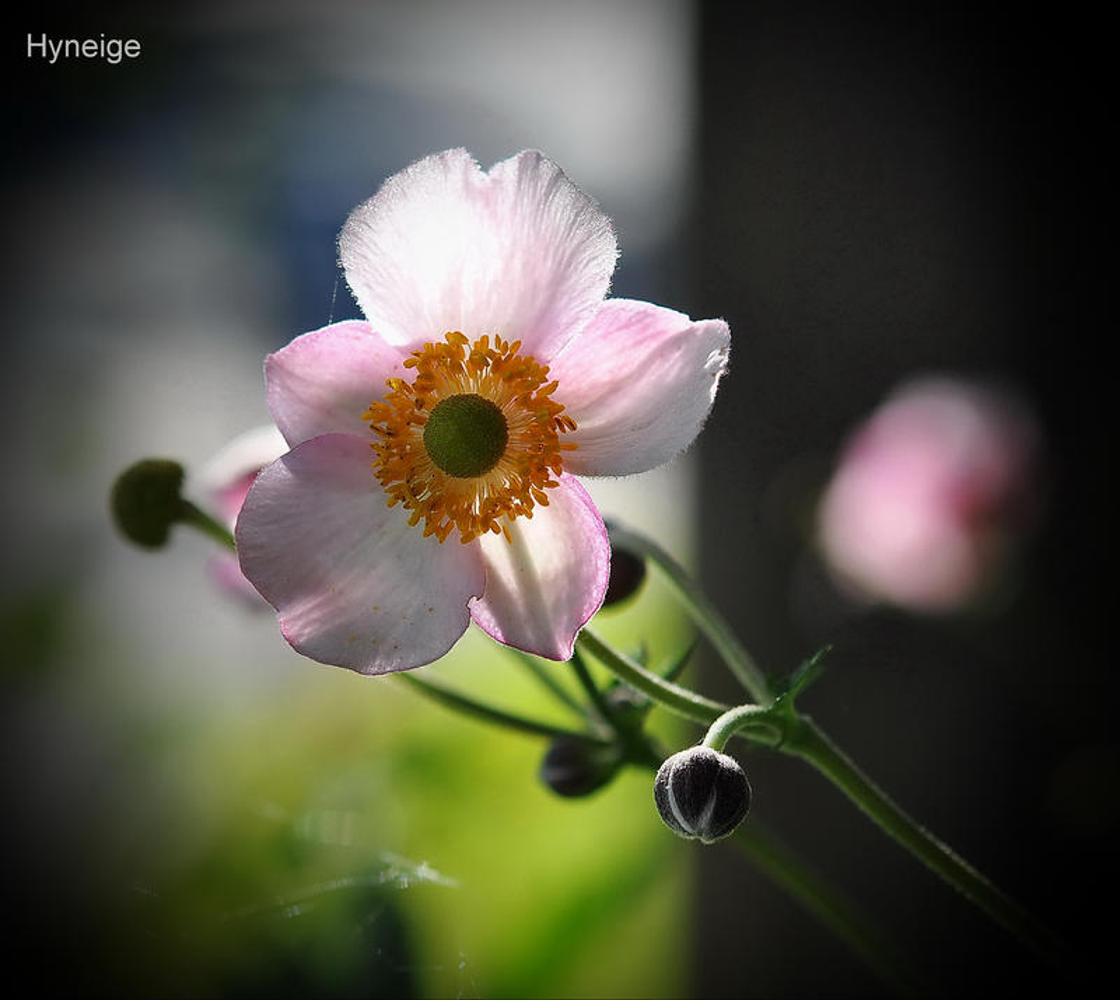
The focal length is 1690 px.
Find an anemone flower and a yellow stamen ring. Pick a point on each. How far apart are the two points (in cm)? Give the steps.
Anemone flower: pixel (464, 423), depth: about 17.7 cm
Yellow stamen ring: pixel (473, 422), depth: about 17.7 cm
Offset across the image: about 0.1 cm
Depth offset = 17.7 - 17.7 = 0.0 cm
Total distance = sqrt(offset across the image^2 + depth offset^2) = sqrt(0.1^2 + 0.0^2) = 0.1 cm
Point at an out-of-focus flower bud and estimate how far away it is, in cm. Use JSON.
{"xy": [930, 496], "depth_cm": 26.3}
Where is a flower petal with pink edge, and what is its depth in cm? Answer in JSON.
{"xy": [479, 254], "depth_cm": 17.1}
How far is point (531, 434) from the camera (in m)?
0.175
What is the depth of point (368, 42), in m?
0.369
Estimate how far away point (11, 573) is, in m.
0.374
